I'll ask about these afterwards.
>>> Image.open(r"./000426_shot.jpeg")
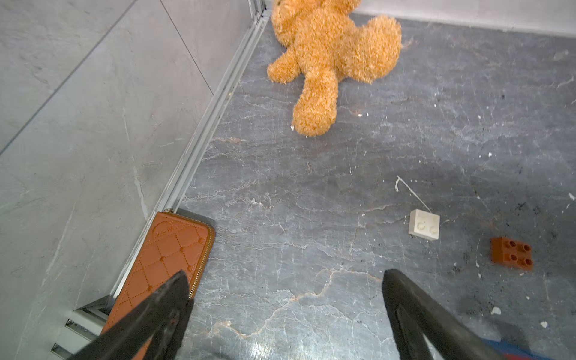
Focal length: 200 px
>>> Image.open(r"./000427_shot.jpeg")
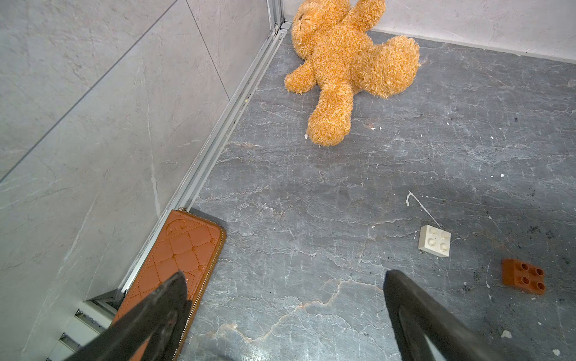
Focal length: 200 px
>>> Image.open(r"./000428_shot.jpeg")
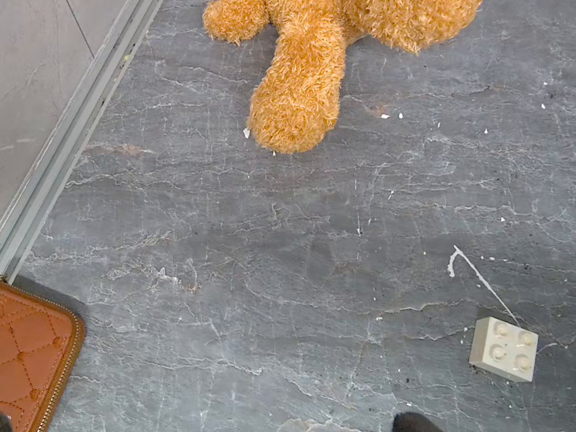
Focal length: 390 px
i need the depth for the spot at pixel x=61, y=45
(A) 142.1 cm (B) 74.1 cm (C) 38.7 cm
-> C
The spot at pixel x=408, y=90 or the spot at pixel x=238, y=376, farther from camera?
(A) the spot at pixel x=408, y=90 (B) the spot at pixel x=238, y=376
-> A
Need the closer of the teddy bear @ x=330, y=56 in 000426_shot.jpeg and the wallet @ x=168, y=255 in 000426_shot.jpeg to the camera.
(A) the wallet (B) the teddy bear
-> A
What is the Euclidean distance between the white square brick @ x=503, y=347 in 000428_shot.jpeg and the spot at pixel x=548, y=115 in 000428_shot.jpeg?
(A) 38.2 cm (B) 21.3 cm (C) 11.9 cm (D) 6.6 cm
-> B
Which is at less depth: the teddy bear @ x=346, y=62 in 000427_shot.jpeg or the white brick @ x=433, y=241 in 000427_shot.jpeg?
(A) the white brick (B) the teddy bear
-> A
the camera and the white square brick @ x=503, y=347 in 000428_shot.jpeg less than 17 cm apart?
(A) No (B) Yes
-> A
